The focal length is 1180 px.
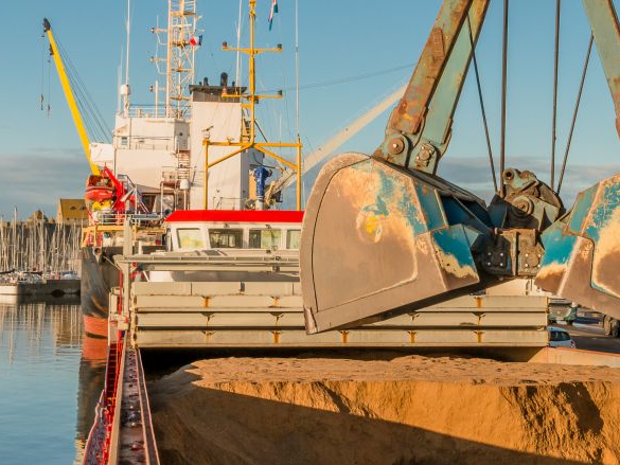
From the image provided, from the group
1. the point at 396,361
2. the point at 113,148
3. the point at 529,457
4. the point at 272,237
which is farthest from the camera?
the point at 113,148

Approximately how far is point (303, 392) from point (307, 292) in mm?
7375

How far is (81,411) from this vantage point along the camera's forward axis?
121 feet

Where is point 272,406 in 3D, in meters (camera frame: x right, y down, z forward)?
(-0.54, 2.52, 17.47)

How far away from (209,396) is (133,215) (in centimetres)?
3855

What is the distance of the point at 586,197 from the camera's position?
10097 mm

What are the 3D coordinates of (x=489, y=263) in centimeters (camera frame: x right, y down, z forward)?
(160, 27, 1054)

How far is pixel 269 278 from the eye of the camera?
109ft

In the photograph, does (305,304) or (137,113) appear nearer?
(305,304)

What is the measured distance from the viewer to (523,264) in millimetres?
10465

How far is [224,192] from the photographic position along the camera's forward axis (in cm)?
6054

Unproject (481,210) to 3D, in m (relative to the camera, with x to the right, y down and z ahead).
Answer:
(1.55, -0.21, 10.66)

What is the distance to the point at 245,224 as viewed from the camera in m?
41.2

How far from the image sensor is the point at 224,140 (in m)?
62.4

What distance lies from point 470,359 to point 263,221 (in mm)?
18719

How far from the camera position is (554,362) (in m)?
22.0

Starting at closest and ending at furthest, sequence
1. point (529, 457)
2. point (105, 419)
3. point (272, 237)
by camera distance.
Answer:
point (105, 419) < point (529, 457) < point (272, 237)

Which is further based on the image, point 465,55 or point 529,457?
point 529,457

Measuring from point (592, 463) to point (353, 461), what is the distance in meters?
3.41

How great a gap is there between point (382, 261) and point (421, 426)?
7.70 meters

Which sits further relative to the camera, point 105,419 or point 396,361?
point 396,361

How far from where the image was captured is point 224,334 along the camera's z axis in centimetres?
2337

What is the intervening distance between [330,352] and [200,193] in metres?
39.4
